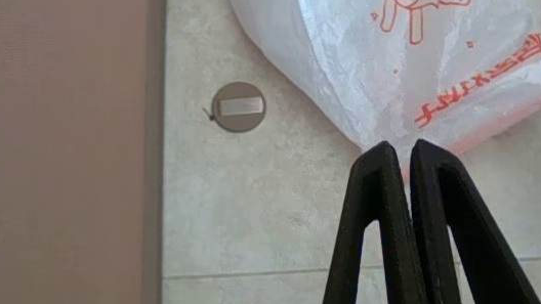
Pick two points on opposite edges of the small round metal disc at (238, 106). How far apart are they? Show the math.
Actual span ≈ 5.7 cm
Opposite edges: (212, 106), (264, 106)
Span in pixels = 264 - 212 = 52 px
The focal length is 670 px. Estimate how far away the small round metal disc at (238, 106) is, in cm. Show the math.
Depth = focal length · actual span / span in pixels = 670 · 5.7 / 52 = 73.4 cm
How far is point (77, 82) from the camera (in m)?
0.49
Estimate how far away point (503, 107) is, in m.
0.64
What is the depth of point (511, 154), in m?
0.73
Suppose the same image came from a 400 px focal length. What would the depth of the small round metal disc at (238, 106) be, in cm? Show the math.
Depth = focal length · actual span / span in pixels = 400 · 5.7 / 52 = 43.8 cm
